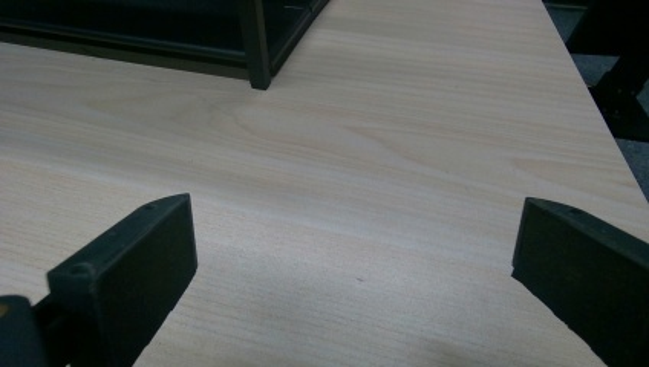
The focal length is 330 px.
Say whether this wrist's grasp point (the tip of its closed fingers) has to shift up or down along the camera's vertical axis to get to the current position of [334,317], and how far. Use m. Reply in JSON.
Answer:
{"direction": "down", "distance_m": 0.038}

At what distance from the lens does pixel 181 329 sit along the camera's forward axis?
106 millimetres

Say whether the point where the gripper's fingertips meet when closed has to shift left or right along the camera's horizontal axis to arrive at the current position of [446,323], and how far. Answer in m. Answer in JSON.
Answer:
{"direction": "right", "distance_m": 0.032}

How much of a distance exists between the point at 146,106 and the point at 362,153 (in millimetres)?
126

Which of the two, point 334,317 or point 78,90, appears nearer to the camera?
point 334,317

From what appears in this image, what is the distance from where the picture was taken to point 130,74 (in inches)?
8.36

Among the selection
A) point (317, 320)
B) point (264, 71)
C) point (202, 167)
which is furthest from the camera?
point (264, 71)

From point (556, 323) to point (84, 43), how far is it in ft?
1.03

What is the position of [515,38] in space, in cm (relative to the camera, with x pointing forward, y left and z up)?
(26.0, -15.1, 11.4)

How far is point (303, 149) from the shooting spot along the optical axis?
16.7 cm

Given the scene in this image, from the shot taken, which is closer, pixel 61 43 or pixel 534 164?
pixel 534 164

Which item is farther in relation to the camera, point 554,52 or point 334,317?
point 554,52

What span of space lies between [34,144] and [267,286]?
0.14m

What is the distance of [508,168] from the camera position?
160mm

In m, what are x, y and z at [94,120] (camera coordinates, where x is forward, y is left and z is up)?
(0.179, 0.125, 0.034)

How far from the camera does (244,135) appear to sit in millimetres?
173

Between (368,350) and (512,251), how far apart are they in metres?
0.07

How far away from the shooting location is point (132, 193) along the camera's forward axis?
0.14m

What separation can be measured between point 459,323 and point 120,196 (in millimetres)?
143

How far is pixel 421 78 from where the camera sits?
215 millimetres

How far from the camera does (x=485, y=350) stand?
104 millimetres

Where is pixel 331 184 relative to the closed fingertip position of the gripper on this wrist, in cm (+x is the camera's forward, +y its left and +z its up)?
(3.9, 0.5, 0.6)

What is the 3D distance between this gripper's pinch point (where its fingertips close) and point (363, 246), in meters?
0.03

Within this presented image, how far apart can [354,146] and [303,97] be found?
0.168 feet

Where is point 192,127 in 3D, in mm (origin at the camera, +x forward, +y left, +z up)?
(176, 70, 29)

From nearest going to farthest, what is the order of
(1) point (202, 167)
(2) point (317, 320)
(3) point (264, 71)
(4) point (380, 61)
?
1. (2) point (317, 320)
2. (1) point (202, 167)
3. (3) point (264, 71)
4. (4) point (380, 61)

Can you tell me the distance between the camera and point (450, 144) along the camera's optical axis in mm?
172
